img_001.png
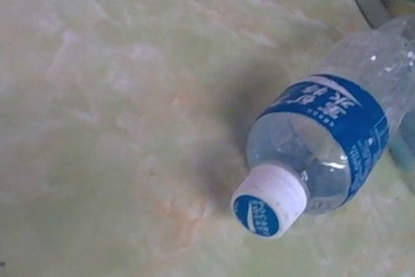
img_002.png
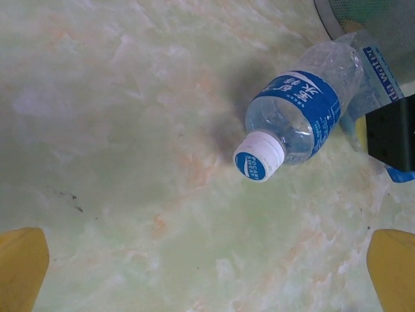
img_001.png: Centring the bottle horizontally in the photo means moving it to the left.
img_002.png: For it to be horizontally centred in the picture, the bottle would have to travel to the left.
